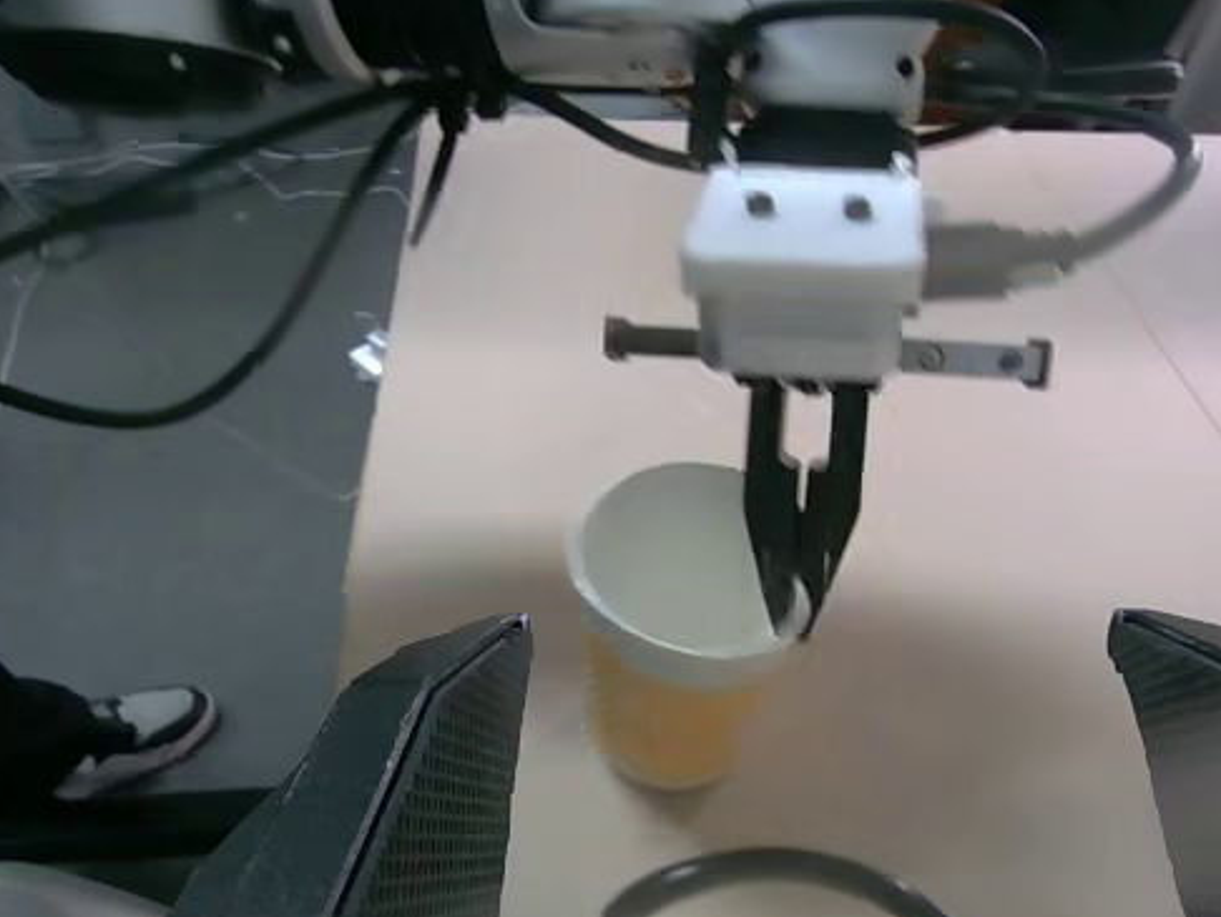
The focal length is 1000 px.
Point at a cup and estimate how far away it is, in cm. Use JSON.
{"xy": [687, 651], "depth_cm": 25.6}
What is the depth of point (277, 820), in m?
0.065
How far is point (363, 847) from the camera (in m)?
0.063
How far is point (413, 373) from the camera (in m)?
0.462
